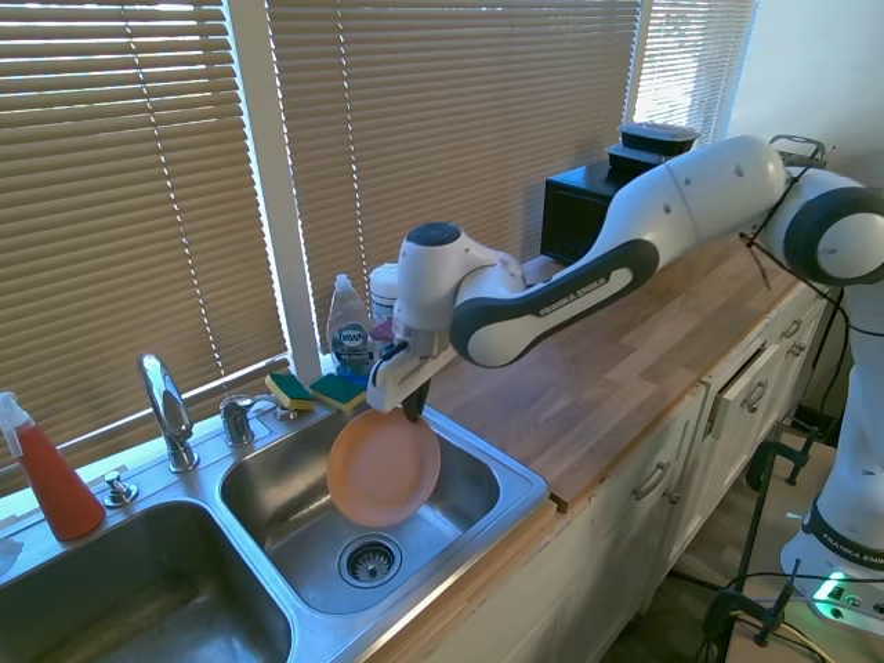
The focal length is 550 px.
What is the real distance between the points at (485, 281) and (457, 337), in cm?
8.8
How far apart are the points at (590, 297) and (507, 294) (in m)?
0.102
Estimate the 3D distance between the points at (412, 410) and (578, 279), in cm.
38.5
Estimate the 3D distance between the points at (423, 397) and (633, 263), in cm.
41.7
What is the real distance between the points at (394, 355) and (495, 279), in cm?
18.0
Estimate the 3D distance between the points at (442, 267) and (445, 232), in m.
0.050
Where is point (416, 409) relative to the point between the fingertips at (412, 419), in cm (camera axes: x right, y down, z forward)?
0.8, -2.0, -2.9
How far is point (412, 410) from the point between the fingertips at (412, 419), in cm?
4.0
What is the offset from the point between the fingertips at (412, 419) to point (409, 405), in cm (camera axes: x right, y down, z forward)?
-0.2, -2.9, -4.1
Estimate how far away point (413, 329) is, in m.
0.763
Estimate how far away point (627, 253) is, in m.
0.618
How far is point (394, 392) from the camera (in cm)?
79.5
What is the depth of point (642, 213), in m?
0.630
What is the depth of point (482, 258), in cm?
72.9
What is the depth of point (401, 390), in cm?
80.9
